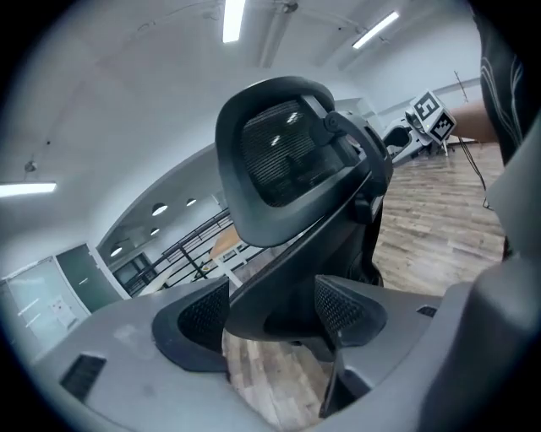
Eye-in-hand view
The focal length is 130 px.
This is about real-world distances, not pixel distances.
Distance (the spot at pixel x=172, y=145, the spot at pixel x=205, y=144) ... 0.65 meters.
Distance (the spot at pixel x=180, y=158, the spot at pixel x=168, y=121) ... 0.84 meters.
Distance (the spot at pixel x=164, y=140, the spot at pixel x=192, y=144) ... 0.59 meters.
sensor-to-spot at pixel x=205, y=144 distance ... 1.92 meters.
depth to the spot at pixel x=177, y=164 ... 1.83 meters.
the spot at pixel x=192, y=144 range from camera ... 1.86 meters.
